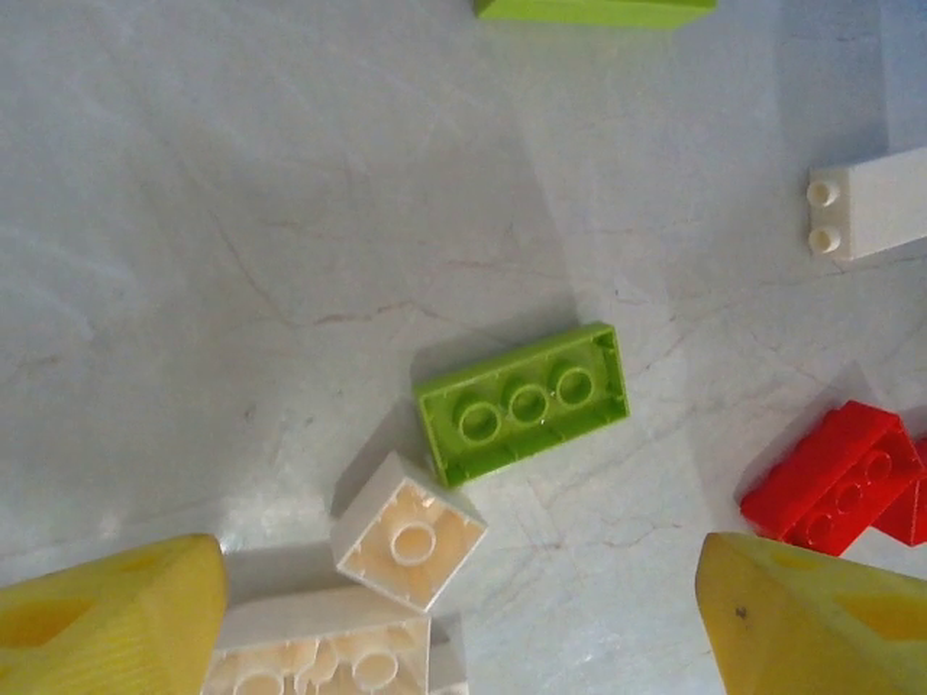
1. Which side of the red brick at (835, 475), right or left in the camera view, faces away from the upturned lime brick at (523, 403)?
right
2. Looking through the wrist camera, on which side of the gripper would you not find the red brick at (835, 475): right or left?
left
3. Which direction word would mislead someone about where the larger cream brick at (326, 653) is relative to the upturned lime brick at (523, 403), right or left?
right
